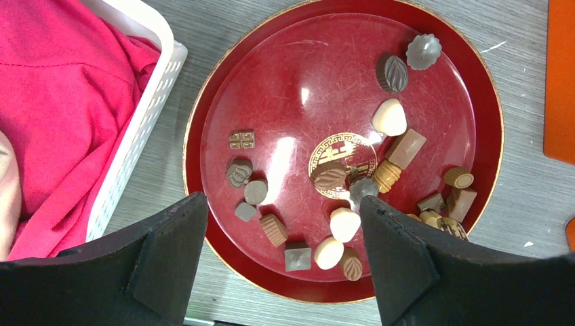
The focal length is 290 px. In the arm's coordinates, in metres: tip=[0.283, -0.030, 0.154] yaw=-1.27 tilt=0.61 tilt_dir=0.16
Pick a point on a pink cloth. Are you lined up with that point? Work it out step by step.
Pink cloth: at (76, 68)
Spot straight below the gripper: (269, 145)
Gap right in the picture ≈ -0.127 m
Gap up in the picture ≈ 0.067 m
Picture right, in the arm's axes = (cos(yaw), sin(yaw)) = (cos(-1.27), sin(-1.27)) = (0.296, -0.955)
Picture up, in the arm's axes = (-sin(yaw), cos(yaw)) = (0.955, 0.296)
Move = gap right × picture right + gap up × picture up = -0.127 × (0.296, -0.955) + 0.067 × (0.955, 0.296) = (0.026, 0.141) m
Goal = tip + move = (0.283, -0.030) + (0.026, 0.141) = (0.309, 0.111) m
Length of the move = √(0.026² + 0.141²) = 0.143 m
Lined up (within 0.02 m)? 0.143 ≥ 0.02, so no
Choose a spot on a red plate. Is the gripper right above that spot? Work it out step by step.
Red plate: at (292, 88)
Spot straight below the gripper: (269, 145)
Gap right in the picture ≈ 0.022 m
Gap up in the picture ≈ 0.053 m
Picture right, in the arm's axes = (cos(yaw), sin(yaw)) = (cos(-1.27), sin(-1.27)) = (0.296, -0.955)
Picture up, in the arm's axes = (-sin(yaw), cos(yaw)) = (0.955, 0.296)
Move = gap right × picture right + gap up × picture up = 0.022 × (0.296, -0.955) + 0.053 × (0.955, 0.296) = (0.057, -0.005) m
Goal = tip + move = (0.283, -0.030) + (0.057, -0.005) = (0.340, -0.035) m
Length of the move = √(0.057² + (-0.005)²) = 0.057 m
Lined up (within 0.02 m)? 0.057 ≥ 0.02, so no
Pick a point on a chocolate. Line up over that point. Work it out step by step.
Chocolate: at (408, 144)
Spot straight below the gripper: (269, 145)
Gap right in the picture ≈ 0.131 m
Gap up in the picture ≈ 0.003 m
Picture right, in the arm's axes = (cos(yaw), sin(yaw)) = (cos(-1.27), sin(-1.27)) = (0.296, -0.955)
Picture up, in the arm's axes = (-sin(yaw), cos(yaw)) = (0.955, 0.296)
Move = gap right × picture right + gap up × picture up = 0.131 × (0.296, -0.955) + 0.003 × (0.955, 0.296) = (0.042, -0.124) m
Goal = tip + move = (0.283, -0.030) + (0.042, -0.124) = (0.325, -0.154) m
Length of the move = √(0.042² + (-0.124)²) = 0.131 m
Lined up before the move (within 0.02 m)? 0.131 ≥ 0.02, so no
